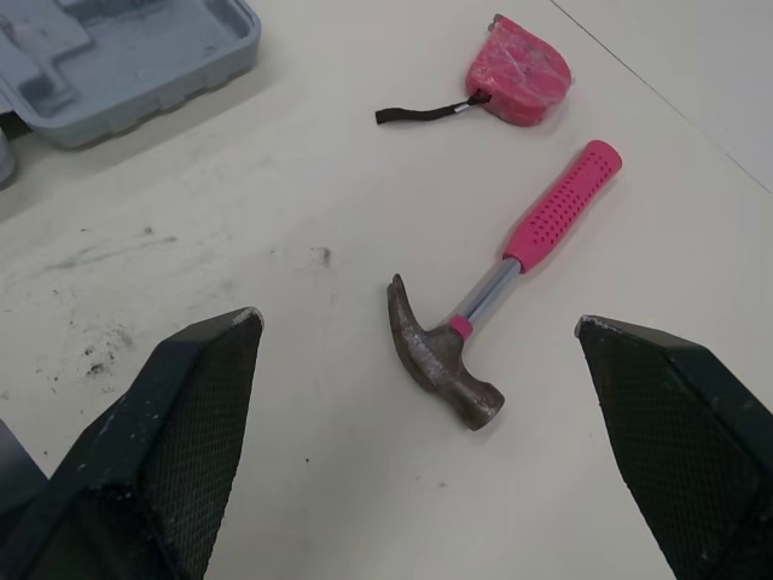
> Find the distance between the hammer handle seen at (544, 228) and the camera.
23.5 centimetres or so.
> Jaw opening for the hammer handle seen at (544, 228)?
Something like 2.0 centimetres.
